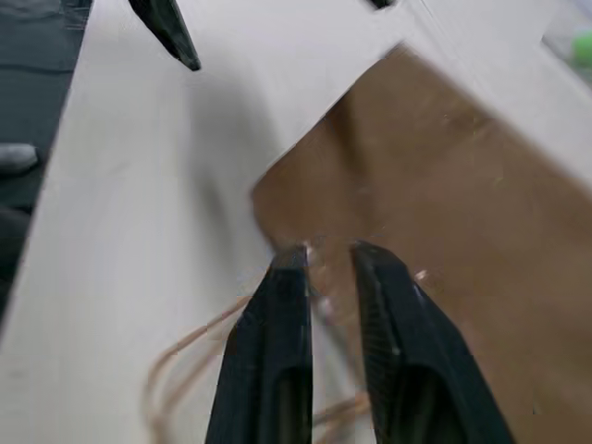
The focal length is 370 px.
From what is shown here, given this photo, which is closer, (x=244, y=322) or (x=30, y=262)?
(x=244, y=322)

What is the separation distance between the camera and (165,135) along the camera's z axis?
246 millimetres

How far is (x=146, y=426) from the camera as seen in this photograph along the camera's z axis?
15.0cm

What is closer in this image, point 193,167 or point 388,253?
point 388,253

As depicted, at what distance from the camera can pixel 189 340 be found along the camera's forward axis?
172 mm

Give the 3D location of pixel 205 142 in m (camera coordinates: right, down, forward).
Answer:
(-0.058, -0.054, 0.248)

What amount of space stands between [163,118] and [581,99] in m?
0.452

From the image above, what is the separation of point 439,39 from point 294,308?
17.56 inches

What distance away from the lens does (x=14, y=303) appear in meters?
0.176

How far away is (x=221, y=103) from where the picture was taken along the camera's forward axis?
0.275 metres

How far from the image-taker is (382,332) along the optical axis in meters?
0.066

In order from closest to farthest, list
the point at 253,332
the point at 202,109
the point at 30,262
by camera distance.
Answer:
the point at 253,332, the point at 30,262, the point at 202,109

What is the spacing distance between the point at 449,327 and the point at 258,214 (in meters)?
0.160

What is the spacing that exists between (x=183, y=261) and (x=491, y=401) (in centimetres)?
16.7

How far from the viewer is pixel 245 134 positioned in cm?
26.0

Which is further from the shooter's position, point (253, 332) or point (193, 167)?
point (193, 167)

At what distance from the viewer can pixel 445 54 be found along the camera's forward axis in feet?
1.304

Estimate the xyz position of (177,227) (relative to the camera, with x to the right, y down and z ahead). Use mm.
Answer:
(-65, 2, 209)

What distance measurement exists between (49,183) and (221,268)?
118 mm

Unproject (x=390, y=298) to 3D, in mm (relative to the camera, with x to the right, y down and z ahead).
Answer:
(19, 14, 68)

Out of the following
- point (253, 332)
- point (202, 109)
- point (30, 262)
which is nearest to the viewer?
point (253, 332)

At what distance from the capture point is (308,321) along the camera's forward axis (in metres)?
0.067

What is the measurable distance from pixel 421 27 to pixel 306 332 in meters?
0.459
